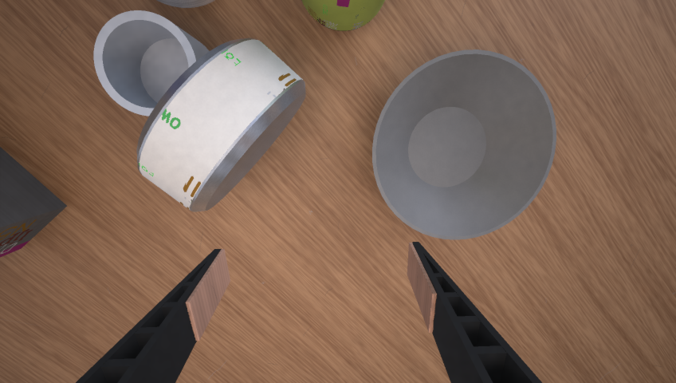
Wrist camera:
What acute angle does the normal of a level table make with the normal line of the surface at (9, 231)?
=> 90°
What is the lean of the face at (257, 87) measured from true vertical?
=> 52°
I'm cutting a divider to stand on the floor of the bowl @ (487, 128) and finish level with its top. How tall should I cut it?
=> 2.5 centimeters
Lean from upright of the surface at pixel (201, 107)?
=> 77°
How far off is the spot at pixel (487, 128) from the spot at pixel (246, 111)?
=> 15.5 centimeters
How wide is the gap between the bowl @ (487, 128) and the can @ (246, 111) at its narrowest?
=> 4.2 centimeters
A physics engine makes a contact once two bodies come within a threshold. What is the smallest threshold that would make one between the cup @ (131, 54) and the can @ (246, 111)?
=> 0.9 centimeters
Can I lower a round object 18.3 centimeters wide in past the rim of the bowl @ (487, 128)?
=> no
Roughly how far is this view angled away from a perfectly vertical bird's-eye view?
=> 13°
